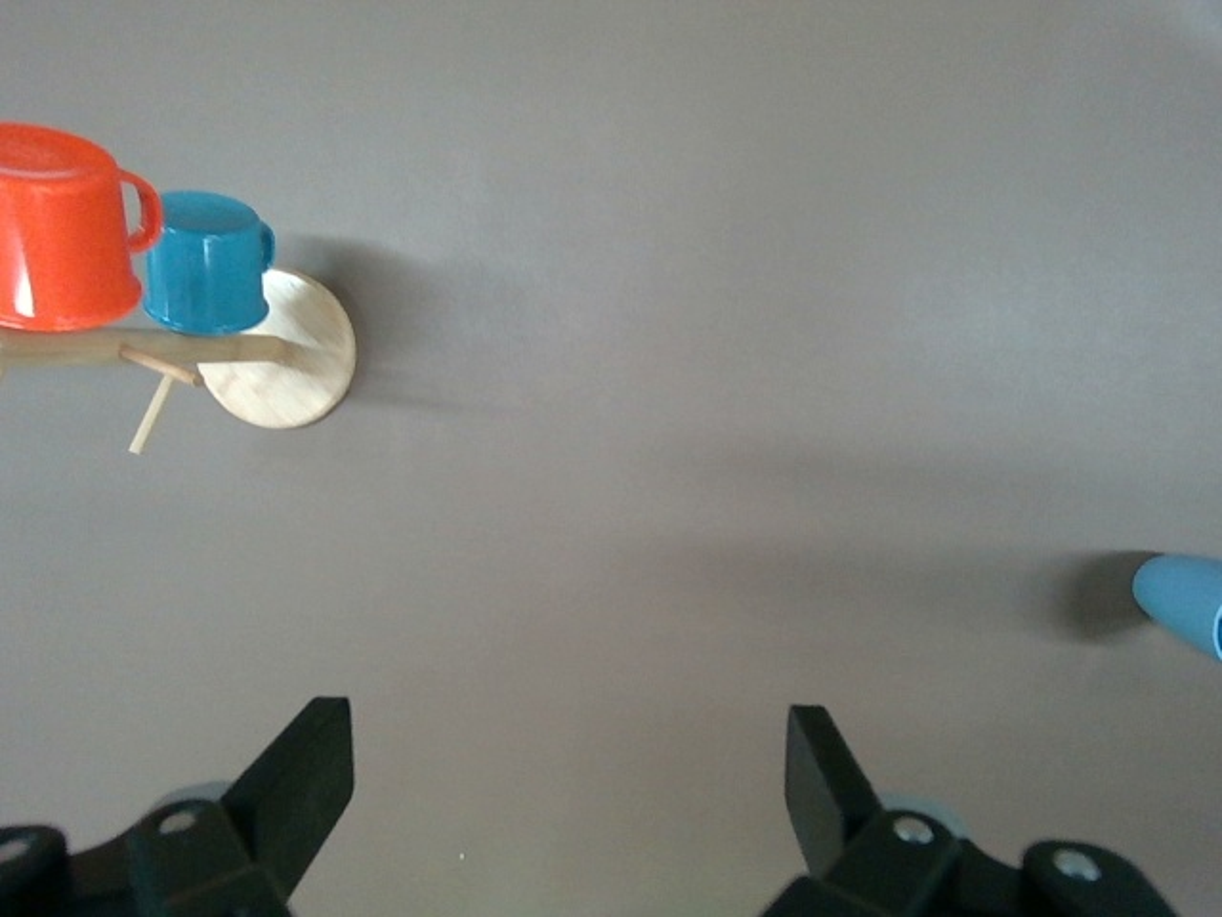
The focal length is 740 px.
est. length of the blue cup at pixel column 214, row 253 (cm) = 9
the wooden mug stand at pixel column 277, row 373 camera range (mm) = 605
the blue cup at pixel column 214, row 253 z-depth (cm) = 45
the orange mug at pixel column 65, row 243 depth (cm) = 33
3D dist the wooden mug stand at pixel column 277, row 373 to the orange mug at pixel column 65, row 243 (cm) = 28
